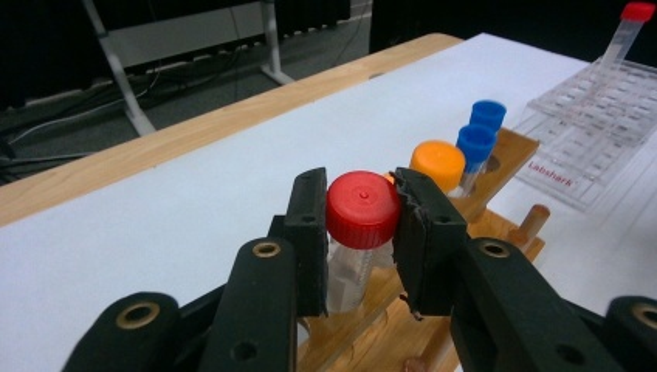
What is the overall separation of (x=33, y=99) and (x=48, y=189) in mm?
1814

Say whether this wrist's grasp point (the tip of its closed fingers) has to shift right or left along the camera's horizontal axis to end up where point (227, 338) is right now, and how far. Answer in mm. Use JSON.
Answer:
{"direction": "left", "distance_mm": 24}

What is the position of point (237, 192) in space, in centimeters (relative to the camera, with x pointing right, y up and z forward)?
(-8.2, -0.6, 30.3)

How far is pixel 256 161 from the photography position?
0.336 meters

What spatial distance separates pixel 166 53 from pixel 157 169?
4.787ft

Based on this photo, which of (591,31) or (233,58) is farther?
(233,58)

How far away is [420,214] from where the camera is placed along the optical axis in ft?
0.261

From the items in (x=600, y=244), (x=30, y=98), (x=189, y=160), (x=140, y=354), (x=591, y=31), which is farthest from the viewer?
(x=30, y=98)

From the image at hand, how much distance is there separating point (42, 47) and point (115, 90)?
12.97 inches

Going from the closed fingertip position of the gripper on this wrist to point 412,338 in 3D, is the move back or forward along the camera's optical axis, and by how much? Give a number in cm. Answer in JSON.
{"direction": "forward", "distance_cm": 7.7}

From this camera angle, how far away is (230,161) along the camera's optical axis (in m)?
0.336

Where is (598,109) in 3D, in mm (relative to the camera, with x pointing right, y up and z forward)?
(226, 65, 280)

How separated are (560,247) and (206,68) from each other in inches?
82.84

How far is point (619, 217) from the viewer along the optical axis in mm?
279

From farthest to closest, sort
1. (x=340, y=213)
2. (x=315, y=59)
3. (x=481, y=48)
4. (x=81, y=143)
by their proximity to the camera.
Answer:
(x=315, y=59), (x=81, y=143), (x=481, y=48), (x=340, y=213)

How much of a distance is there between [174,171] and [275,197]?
109mm

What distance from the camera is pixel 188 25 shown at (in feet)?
4.985

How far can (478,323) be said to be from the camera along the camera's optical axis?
69mm

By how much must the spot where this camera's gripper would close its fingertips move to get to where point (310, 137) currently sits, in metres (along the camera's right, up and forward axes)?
(-0.029, 0.061, 0.254)

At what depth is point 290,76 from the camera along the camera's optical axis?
1931 mm

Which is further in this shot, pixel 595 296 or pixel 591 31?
pixel 591 31

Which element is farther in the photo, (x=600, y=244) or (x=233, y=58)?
(x=233, y=58)

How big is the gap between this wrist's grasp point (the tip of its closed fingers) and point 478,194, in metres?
0.095

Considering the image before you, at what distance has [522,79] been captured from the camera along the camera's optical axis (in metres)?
0.474

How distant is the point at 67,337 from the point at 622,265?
0.379 meters

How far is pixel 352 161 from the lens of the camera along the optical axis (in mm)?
335

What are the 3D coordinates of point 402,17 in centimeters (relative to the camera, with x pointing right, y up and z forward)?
(29.9, 68.7, 136.4)
